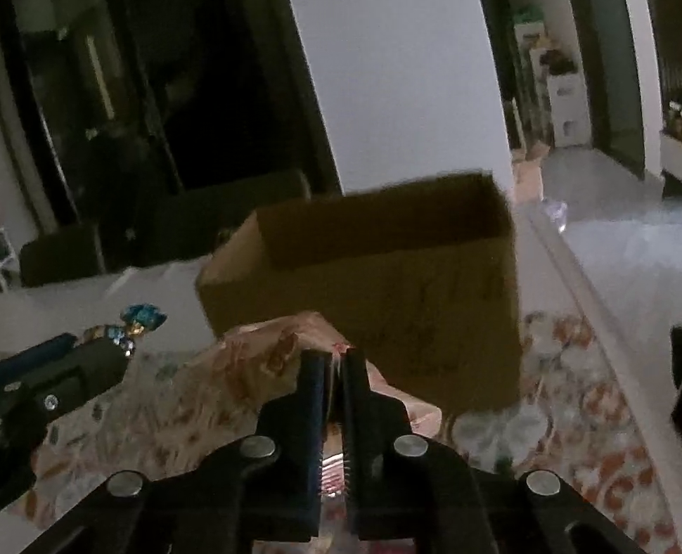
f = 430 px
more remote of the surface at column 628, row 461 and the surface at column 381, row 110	The surface at column 381, row 110
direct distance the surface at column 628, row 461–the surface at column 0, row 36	2.57 m
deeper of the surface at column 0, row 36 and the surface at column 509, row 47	The surface at column 509, row 47
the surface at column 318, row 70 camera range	1.29 m
